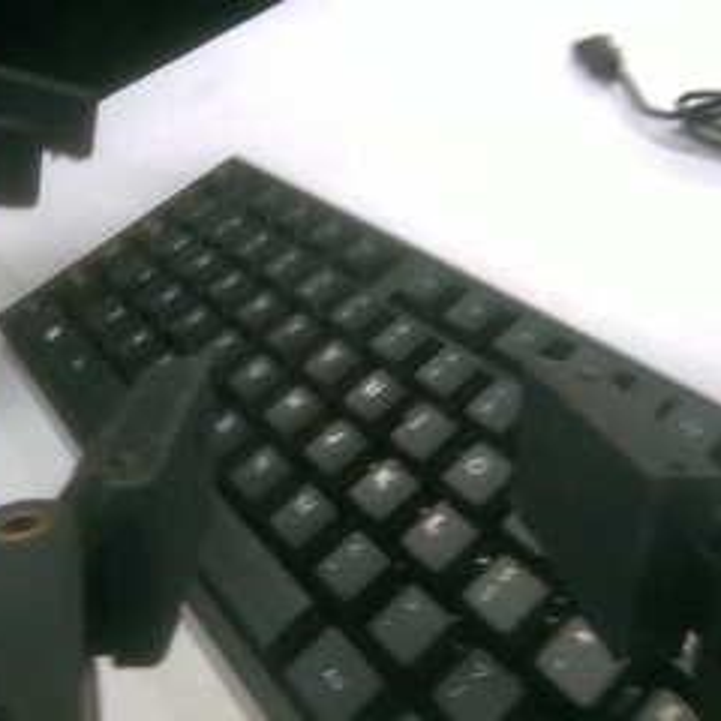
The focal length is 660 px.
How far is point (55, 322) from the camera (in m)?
0.24
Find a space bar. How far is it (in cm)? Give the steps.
Location: (265, 599)
Edge pixels: (220, 602), (271, 555)
Size in pixels = √((271 − 220)² + (602 − 555)²) = 69 px
True size ≈ 1.6 cm
Depth = focal length × true size ÷ size in pixels = 660 × 1.6 ÷ 69 = 15.3 cm
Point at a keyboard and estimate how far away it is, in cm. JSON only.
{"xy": [383, 605], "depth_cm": 14.6}
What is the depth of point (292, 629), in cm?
14.8
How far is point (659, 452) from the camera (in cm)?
7.3
